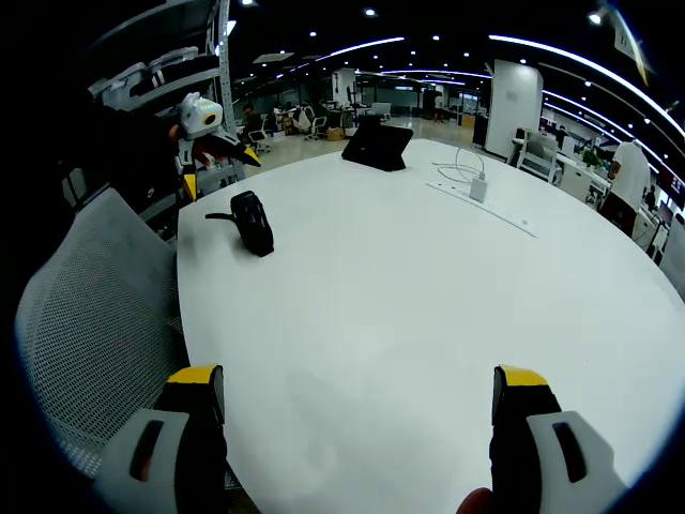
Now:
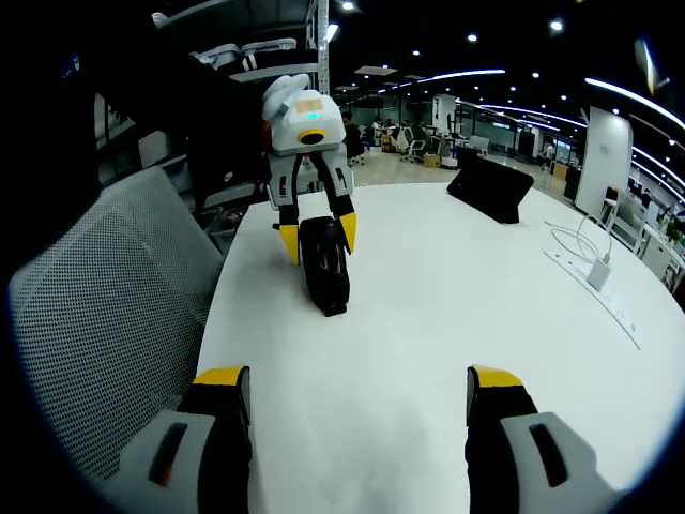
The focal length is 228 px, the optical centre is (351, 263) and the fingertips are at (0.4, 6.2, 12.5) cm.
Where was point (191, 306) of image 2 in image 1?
[160, 311]
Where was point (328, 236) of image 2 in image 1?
[251, 201]
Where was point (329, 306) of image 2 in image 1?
[260, 250]
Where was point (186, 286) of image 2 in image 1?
[154, 291]
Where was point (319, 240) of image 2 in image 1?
[246, 204]
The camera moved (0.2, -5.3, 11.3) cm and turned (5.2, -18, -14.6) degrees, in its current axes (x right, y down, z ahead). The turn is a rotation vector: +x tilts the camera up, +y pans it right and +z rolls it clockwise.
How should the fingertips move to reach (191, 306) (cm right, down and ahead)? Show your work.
In image 1: (160, 311)
Lens distortion: too large to triangulate
Estimated depth ≈ 24.1 cm
Right of the camera ≈ -21.1 cm
Down from the camera ≈ 5.7 cm
From the fingertips = (right, down, depth) - fingertips = (-21.1, 5.7, 24.1) - (0.4, 6.2, 12.5) = (-21.5, -0.5, 11.6) cm
Would closing now pinch that exact spot? no
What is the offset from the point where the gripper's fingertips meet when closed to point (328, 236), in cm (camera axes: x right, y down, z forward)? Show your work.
In image 1: (251, 201)
Lens distortion: too large to triangulate
Estimated depth ≈ 22.7 cm
Right of the camera ≈ -2.4 cm
Down from the camera ≈ -2.8 cm
From the fingertips = (right, down, depth) - fingertips = (-2.4, -2.8, 22.7) - (0.4, 6.2, 12.5) = (-2.8, -9.0, 10.2) cm
Would closing now pinch that exact spot? no
